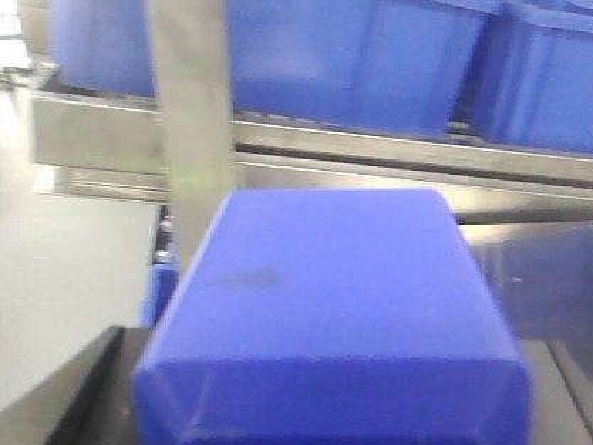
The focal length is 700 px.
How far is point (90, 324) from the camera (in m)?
1.726
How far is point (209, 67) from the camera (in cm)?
61.5
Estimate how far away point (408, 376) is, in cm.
7.4
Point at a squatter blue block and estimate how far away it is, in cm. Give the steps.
Pixel: (334, 385)
Opposite edges: (137, 396), (529, 396)
Span in pixels = 529 - 137 = 392 px
Physical span ~ 4.2 cm
Depth = focal length * physical span / span in pixels = 700 * 4.2 / 392 = 7.5 cm
